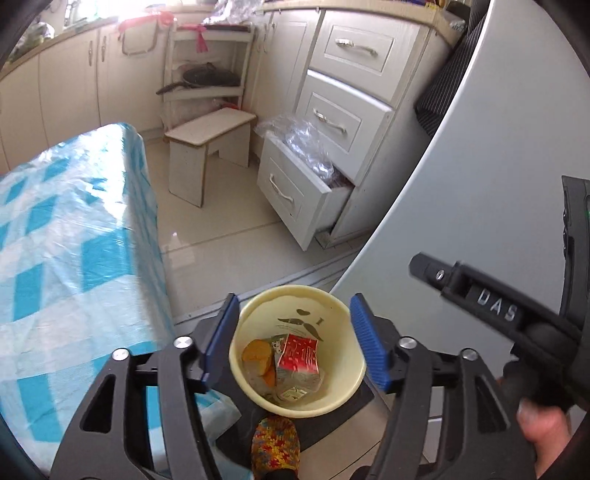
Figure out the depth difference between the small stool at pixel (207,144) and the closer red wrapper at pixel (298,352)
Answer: My estimate is 221 mm.
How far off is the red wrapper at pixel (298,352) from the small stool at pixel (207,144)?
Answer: Just about 632 mm.
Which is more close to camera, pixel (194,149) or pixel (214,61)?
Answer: Pretty sure it's pixel (194,149).
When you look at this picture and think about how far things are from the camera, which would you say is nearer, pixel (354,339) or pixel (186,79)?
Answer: Pixel (354,339) is closest.
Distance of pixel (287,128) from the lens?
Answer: Pixel (287,128) sits about 608 mm away.
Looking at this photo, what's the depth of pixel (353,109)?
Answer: Depth: 470 mm.
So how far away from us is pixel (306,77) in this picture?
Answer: I'd say 560 mm.
